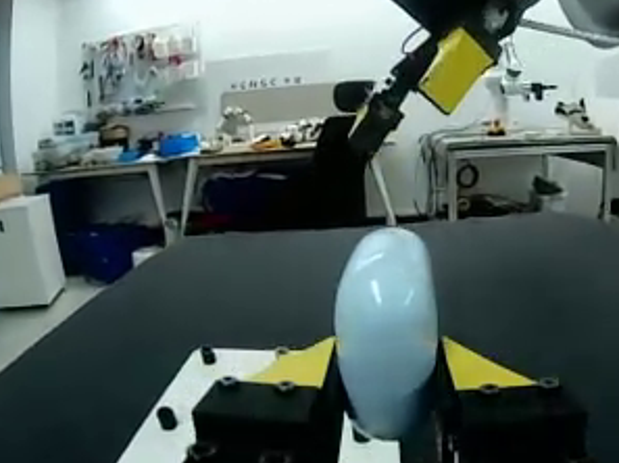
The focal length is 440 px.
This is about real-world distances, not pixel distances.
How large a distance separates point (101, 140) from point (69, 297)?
134.1 cm

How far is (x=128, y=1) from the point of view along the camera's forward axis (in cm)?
303.9

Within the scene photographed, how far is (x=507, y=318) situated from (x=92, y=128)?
3655mm

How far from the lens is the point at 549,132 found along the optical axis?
84.62 inches

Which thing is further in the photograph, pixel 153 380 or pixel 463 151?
pixel 463 151

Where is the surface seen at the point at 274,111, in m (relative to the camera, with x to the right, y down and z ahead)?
(-0.265, -0.834, 3.027)

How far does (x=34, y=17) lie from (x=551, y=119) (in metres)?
4.091

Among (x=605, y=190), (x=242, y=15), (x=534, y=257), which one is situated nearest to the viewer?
(x=534, y=257)

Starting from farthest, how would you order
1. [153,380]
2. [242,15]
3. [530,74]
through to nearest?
[242,15] → [530,74] → [153,380]

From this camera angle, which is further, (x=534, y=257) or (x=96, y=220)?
(x=96, y=220)

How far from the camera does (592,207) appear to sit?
2686 mm

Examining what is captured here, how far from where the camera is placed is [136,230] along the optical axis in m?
2.842

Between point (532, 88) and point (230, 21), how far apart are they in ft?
7.106

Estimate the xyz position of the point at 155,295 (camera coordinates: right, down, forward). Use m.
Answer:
(-0.182, 0.077, 0.491)

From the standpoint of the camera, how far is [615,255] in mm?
437

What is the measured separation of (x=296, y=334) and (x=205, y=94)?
3.019 m

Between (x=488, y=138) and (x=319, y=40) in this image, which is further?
(x=319, y=40)

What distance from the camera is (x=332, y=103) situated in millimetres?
2946

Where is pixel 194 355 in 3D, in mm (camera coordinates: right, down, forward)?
(-95, 101, 339)

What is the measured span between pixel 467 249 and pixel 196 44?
3.030 metres

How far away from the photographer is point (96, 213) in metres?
3.305

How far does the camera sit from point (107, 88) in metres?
3.224

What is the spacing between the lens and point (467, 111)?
2.765 m
